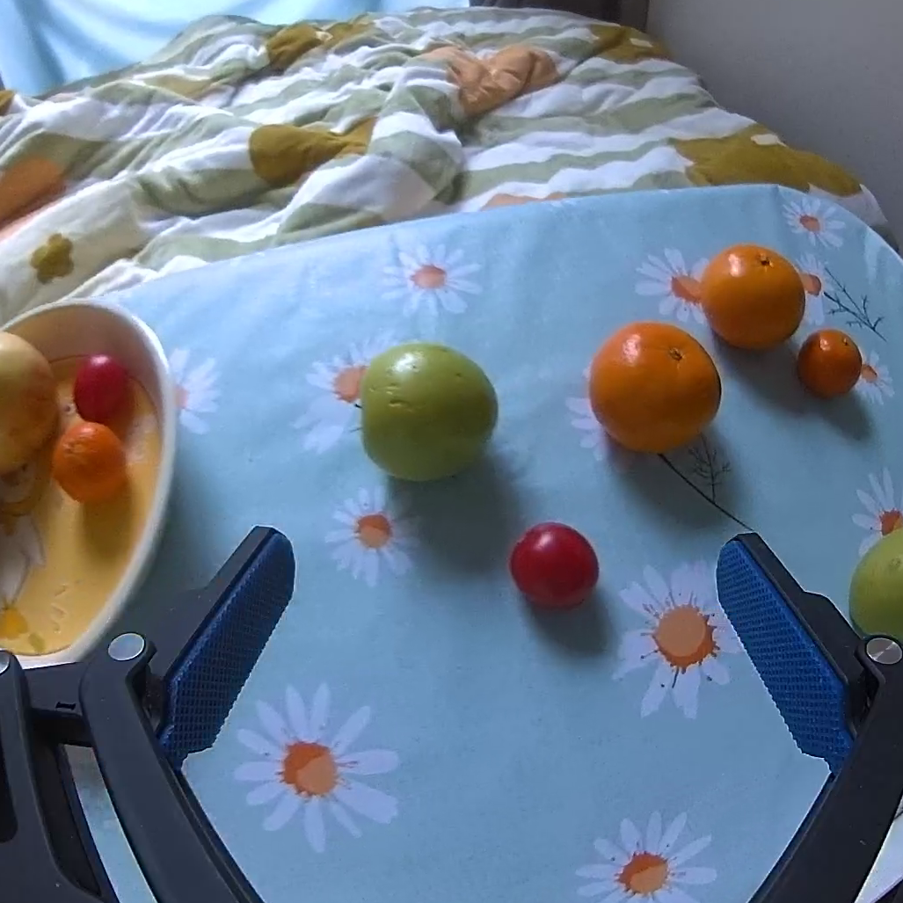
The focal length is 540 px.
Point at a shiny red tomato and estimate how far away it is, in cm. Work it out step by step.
Location: (552, 564)
Endpoints: (524, 596), (584, 536)
Size in the image = √((584 - 524)² + (596 - 536)²) = 85 px
Actual size ≈ 3.1 cm
Distance = focal length × actual size / size in the image = 540 × 3.1 / 85 = 19.7 cm
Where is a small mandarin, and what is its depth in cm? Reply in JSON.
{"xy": [91, 462], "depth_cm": 17.7}
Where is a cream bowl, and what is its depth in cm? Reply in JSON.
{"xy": [148, 410], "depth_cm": 21.9}
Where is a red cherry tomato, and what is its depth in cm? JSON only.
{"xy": [101, 388], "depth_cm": 20.2}
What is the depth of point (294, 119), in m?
0.715
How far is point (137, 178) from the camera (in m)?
0.547
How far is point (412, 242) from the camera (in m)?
0.305
